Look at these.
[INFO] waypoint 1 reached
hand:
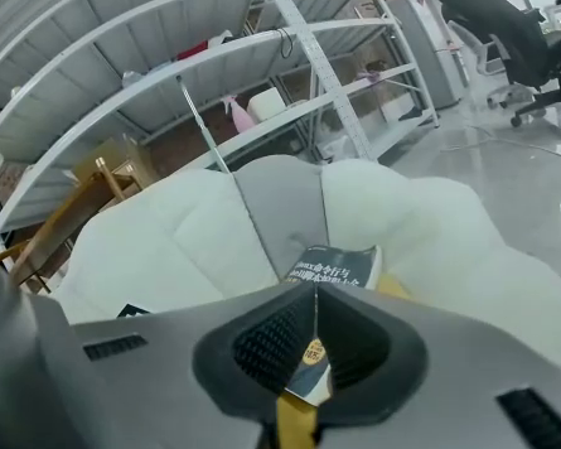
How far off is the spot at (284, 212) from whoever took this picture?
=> 440 mm
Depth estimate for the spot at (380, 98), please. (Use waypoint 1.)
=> 1558 mm
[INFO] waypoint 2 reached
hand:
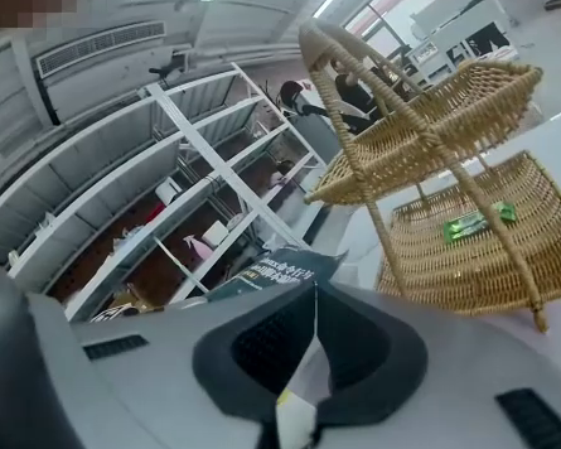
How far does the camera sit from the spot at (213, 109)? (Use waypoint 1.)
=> 1233 mm
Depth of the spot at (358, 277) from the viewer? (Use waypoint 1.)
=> 278 mm
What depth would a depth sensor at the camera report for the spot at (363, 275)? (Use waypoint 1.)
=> 274 mm
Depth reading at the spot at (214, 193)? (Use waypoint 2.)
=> 1560 mm
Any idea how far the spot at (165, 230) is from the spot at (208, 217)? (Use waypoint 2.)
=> 333 mm
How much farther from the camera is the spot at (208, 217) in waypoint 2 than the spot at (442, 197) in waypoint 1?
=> 1275 mm
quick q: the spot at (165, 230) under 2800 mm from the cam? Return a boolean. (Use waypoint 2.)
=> True
